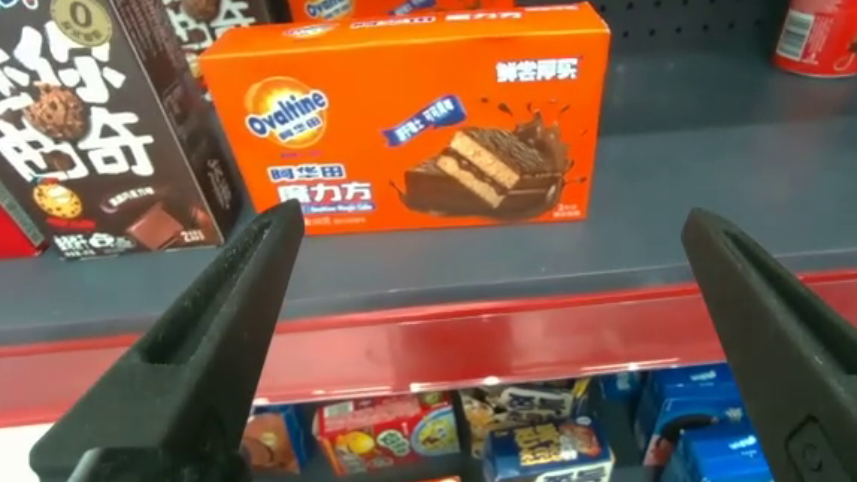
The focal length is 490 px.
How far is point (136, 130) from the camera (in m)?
0.220
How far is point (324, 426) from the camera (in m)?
0.541
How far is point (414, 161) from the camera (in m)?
0.237
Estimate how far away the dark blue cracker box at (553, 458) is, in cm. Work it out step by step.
True span ≈ 11.3 cm
Edges: (484, 458), (614, 458)
Apparent span = 614 - 484 = 130 px
Distance = focal length × true span / apparent span = 490 × 11.3 / 130 = 42.6 cm
